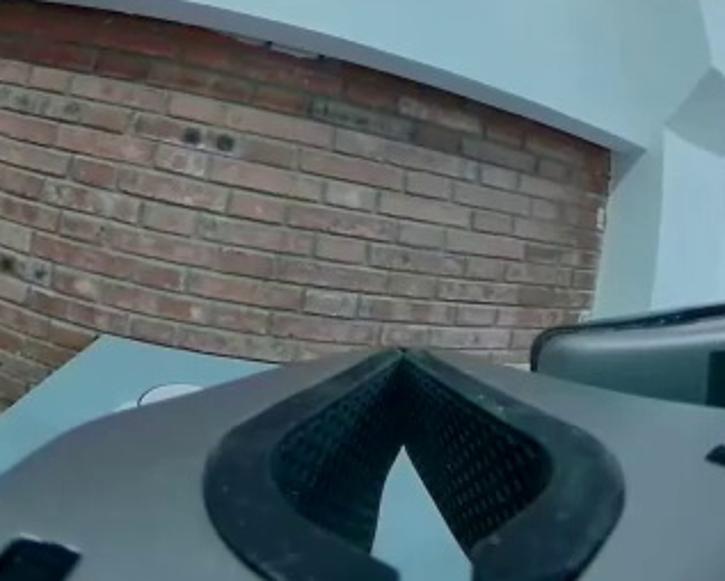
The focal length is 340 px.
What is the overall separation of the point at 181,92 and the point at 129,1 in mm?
210

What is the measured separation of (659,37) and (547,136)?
476 millimetres

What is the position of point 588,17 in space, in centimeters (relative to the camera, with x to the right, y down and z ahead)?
(57.7, -65.3, 57.5)

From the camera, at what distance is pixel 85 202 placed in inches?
23.45

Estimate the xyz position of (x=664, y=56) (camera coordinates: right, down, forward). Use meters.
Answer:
(0.834, -0.582, 0.588)

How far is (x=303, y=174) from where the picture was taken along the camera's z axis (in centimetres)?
67.5

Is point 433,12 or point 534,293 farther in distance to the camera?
point 534,293

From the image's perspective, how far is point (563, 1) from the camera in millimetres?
553

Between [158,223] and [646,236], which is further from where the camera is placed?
[646,236]

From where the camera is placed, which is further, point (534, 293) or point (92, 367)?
point (534, 293)

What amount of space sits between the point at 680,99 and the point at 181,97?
3.937 feet

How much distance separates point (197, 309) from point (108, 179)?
320mm

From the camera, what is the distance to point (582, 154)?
80.9 centimetres

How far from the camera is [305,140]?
0.659 metres

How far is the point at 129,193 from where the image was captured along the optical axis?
0.612m

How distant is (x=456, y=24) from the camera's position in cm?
52.8

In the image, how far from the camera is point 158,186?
621 millimetres

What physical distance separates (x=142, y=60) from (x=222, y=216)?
14.74 inches

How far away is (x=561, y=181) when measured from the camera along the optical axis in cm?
81.2

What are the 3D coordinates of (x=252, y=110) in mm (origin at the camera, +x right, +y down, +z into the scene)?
(-232, -352, 621)

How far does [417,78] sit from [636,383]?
0.707 meters
